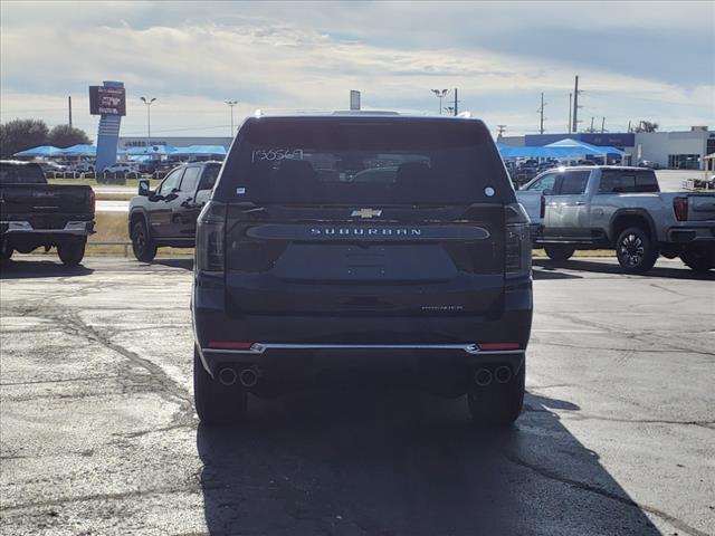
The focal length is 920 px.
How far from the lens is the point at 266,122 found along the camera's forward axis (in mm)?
5488

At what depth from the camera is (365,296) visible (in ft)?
16.5

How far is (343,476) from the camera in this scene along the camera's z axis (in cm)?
514

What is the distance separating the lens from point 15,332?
9.86 meters

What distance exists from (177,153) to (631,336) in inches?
2786

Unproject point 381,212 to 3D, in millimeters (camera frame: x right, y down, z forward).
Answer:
(131, -302, 5043)

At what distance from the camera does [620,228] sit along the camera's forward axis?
1734 cm

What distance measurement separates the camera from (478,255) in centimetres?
512

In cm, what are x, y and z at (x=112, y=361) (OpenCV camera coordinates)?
(-220, 84, 826)

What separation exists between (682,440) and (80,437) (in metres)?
3.84

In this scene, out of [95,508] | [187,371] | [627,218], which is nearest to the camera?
[95,508]

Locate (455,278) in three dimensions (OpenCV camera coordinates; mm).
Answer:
(538, 58, 5074)

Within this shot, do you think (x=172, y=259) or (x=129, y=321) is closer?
(x=129, y=321)

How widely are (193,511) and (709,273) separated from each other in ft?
48.5

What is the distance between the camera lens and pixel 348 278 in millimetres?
5039

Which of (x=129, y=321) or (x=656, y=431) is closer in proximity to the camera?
(x=656, y=431)

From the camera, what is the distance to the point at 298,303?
5.03 meters

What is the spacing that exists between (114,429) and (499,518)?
2.79 metres

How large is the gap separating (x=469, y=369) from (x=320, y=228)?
1156mm

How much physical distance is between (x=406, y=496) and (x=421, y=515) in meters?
0.28

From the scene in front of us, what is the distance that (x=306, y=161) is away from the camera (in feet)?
17.6

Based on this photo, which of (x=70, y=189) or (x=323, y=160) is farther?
(x=70, y=189)

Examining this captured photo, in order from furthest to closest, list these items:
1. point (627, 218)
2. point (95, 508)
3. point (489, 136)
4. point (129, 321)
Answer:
point (627, 218) > point (129, 321) > point (489, 136) > point (95, 508)
